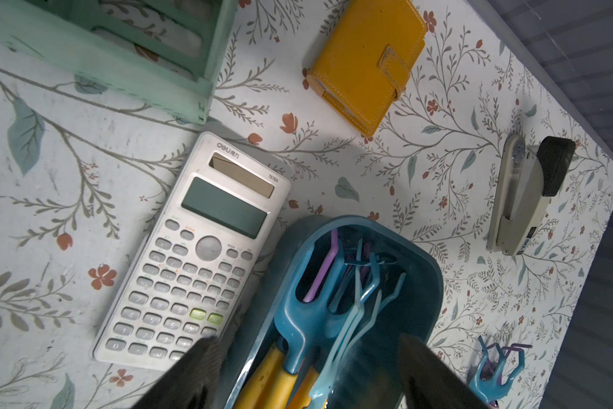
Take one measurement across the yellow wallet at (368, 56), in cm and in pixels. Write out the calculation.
True size ≈ 7.7 cm
Endpoints: (331, 34), (407, 80)
Size in pixels = √((407 - 331)² + (80 - 34)²) = 89 px
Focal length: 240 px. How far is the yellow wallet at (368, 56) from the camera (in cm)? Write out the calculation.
Distance = focal length · true size / size in pixels = 240 · 7.7 / 89 = 20.8 cm
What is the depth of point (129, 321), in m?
0.167
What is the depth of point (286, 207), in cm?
21.3
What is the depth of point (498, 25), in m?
0.287
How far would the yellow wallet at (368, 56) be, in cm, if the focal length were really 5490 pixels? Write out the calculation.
Distance = focal length · true size / size in pixels = 5490 · 7.7 / 89 = 475.0 cm
